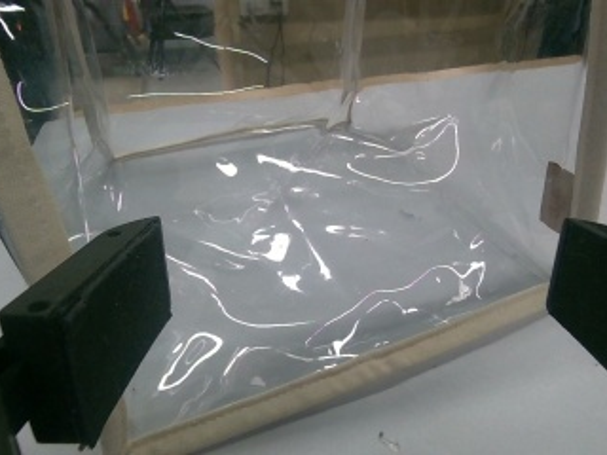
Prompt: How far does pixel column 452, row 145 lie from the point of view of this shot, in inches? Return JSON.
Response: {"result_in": 13.5}

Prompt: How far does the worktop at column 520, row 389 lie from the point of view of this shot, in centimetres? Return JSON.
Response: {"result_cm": 15.0}

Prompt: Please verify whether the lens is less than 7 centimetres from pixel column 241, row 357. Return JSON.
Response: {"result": false}

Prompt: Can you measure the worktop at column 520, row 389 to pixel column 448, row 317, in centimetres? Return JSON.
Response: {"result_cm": 4.1}

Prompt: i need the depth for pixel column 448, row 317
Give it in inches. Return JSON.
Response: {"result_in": 7.2}

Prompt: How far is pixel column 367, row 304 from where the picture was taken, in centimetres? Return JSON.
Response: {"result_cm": 18.9}

